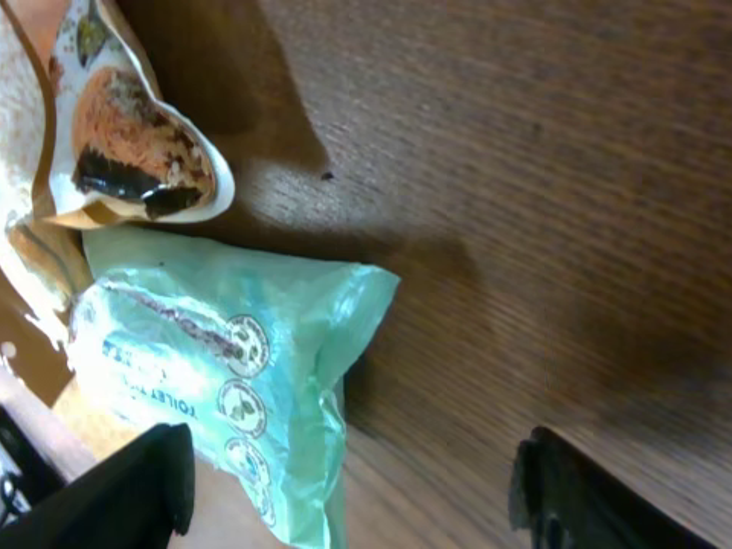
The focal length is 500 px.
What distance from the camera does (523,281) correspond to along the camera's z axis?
0.320 ft

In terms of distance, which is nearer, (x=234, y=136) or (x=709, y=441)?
(x=709, y=441)

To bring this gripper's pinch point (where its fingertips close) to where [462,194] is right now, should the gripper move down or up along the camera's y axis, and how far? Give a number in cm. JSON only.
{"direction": "up", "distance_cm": 5.0}

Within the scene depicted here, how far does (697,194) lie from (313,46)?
8.0 centimetres

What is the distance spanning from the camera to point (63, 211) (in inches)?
4.85

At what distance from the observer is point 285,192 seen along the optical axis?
0.428 ft

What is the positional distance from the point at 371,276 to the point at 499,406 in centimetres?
4.1

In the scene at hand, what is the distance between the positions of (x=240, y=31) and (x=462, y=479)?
126 millimetres

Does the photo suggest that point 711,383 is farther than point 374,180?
No

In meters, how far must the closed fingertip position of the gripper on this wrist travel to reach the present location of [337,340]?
0.024

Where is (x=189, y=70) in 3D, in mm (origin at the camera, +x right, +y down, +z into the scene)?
(-50, -58, 138)

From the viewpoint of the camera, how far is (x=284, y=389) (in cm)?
10.8

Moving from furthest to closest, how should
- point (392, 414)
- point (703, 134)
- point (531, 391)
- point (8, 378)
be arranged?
point (8, 378)
point (392, 414)
point (531, 391)
point (703, 134)

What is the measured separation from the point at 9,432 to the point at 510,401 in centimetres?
56.4

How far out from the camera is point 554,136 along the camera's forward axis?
86 mm

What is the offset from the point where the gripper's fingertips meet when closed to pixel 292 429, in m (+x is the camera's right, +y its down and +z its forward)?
(-0.012, 0.000, 0.016)

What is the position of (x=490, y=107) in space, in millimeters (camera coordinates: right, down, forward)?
(22, -30, 90)

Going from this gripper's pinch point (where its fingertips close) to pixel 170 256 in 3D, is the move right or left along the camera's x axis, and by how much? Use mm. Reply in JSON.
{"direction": "left", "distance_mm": 49}

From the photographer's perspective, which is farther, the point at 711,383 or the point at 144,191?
the point at 144,191

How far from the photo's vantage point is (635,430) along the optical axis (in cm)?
9.4

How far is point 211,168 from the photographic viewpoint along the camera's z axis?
0.119 metres

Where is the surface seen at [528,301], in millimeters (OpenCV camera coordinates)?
(32, 5, 99)

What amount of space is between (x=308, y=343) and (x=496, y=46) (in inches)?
2.67

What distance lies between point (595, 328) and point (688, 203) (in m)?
0.027

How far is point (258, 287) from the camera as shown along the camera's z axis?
11.3 centimetres

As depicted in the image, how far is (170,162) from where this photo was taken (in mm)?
118

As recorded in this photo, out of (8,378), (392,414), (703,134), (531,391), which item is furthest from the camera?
(8,378)
